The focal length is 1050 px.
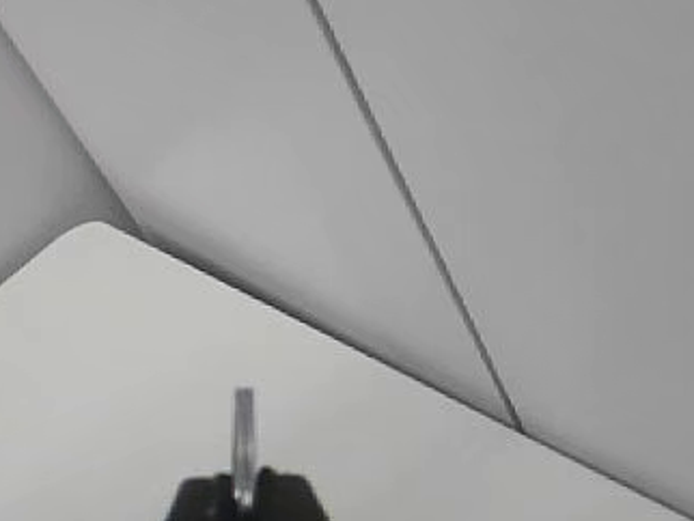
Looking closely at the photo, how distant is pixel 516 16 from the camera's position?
0.248 metres

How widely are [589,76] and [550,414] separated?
174 millimetres

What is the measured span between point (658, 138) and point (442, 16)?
6.3 cm

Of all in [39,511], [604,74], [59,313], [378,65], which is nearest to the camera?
[604,74]

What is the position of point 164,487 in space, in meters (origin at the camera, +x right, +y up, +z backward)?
(-0.084, -0.105, -0.476)

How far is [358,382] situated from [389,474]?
61mm

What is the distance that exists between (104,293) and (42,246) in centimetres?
12.2

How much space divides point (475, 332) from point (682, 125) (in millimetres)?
171

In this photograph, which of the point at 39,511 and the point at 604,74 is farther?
the point at 39,511

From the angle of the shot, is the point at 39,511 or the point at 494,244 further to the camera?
the point at 39,511

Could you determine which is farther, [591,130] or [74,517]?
[74,517]

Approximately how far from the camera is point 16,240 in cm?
72.8

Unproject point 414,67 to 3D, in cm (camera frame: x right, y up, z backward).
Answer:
(1.8, 5.3, -29.8)

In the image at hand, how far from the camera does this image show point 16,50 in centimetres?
69.2

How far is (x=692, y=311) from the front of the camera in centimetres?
27.5

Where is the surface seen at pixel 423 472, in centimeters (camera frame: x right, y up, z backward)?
(3.0, -8.3, -41.5)

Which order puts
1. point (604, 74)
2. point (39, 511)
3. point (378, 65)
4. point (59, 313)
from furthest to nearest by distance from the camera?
point (59, 313)
point (39, 511)
point (378, 65)
point (604, 74)

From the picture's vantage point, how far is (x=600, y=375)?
339 millimetres

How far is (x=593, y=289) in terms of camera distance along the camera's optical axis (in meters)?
0.305

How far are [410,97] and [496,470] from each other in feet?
0.522

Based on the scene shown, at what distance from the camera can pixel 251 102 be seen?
16.16 inches

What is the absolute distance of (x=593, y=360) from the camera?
0.333 metres

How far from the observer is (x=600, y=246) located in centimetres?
28.8
